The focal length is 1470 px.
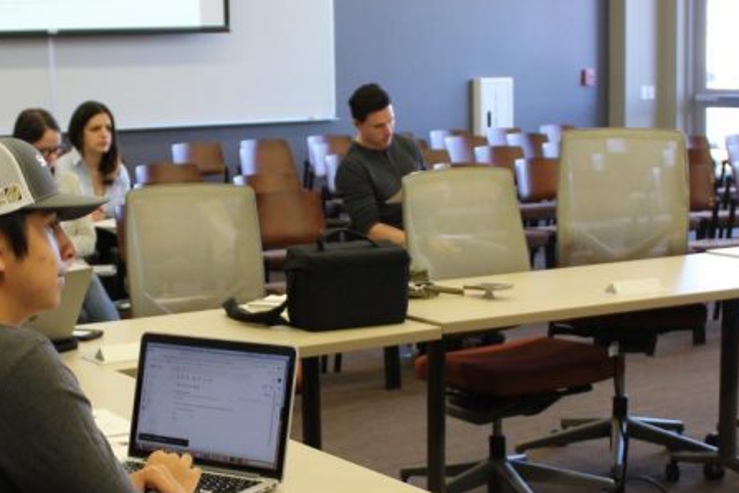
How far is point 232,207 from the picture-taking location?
4.63 meters

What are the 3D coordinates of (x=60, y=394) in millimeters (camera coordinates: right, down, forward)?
(-378, 180, 1778)

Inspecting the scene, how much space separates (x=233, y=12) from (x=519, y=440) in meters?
5.51

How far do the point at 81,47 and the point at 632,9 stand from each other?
4.93m

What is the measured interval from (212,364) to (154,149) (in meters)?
7.67

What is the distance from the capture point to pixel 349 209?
19.4 feet

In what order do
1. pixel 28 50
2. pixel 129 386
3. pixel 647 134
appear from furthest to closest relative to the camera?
pixel 28 50 > pixel 647 134 > pixel 129 386

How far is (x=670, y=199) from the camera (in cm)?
540

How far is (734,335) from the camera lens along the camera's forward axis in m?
4.99

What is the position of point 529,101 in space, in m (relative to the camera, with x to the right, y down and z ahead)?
(1.29, -1.16, 12.06)

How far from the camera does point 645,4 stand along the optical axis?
41.0 feet

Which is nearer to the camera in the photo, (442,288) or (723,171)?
(442,288)

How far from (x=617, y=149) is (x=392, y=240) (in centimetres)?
90

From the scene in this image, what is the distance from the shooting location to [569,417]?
5.75 metres

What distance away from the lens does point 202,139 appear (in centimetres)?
1031

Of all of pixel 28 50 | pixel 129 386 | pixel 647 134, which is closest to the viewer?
pixel 129 386

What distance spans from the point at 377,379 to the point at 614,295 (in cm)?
244

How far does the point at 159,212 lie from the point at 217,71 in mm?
5857

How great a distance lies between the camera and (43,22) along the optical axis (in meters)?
9.35

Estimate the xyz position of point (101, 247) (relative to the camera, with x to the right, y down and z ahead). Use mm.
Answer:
(-1201, 3, 6569)

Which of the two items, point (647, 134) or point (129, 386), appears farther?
point (647, 134)

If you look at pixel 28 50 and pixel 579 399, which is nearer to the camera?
pixel 579 399

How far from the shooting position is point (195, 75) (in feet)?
33.3
